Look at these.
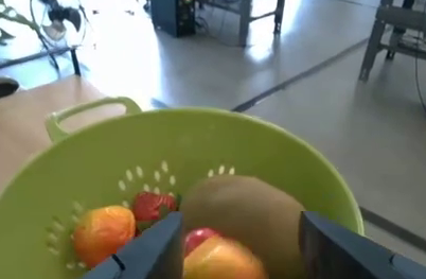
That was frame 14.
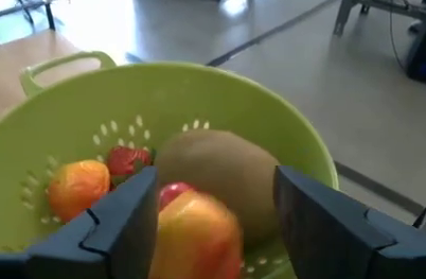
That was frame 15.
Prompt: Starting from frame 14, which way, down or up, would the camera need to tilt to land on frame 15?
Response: down

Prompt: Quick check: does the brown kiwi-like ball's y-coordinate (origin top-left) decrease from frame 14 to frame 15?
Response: yes

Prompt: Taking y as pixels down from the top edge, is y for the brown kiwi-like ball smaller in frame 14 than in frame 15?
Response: no

